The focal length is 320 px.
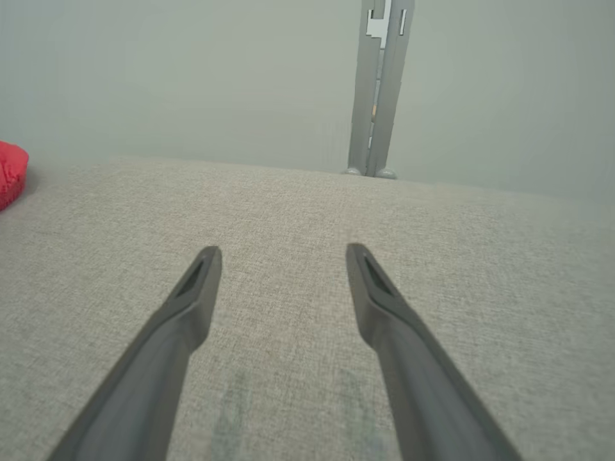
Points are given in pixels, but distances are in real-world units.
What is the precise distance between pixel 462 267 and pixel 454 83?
0.45 meters

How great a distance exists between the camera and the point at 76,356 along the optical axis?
0.14m

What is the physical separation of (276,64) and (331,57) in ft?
0.32

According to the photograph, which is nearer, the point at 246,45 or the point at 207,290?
the point at 207,290

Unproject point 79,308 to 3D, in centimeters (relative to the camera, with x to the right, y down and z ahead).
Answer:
(-12.9, 4.5, 16.5)

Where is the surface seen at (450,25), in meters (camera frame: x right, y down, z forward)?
(0.215, -0.310, 0.493)

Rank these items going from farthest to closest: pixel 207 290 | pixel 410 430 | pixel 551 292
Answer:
pixel 551 292, pixel 207 290, pixel 410 430

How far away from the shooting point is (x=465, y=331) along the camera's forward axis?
0.542 feet

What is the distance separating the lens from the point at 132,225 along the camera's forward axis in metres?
0.23

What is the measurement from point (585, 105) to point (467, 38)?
0.707 feet

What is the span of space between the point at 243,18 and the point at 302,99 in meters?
0.17

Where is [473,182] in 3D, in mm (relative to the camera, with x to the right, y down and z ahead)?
(309, -89, 624)

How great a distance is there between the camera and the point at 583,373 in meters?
0.15

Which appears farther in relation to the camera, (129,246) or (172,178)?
(172,178)

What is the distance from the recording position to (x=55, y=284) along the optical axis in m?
0.18

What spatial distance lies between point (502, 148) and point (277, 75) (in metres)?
0.41

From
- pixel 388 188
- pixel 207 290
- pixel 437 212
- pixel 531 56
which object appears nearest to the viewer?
pixel 207 290

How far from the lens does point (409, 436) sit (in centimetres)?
6.4

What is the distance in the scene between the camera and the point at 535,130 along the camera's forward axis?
0.55 m

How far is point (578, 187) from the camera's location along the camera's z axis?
1.945 feet

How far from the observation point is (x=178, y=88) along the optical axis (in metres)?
0.61

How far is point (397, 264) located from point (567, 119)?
0.53m

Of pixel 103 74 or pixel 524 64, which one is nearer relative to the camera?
pixel 524 64
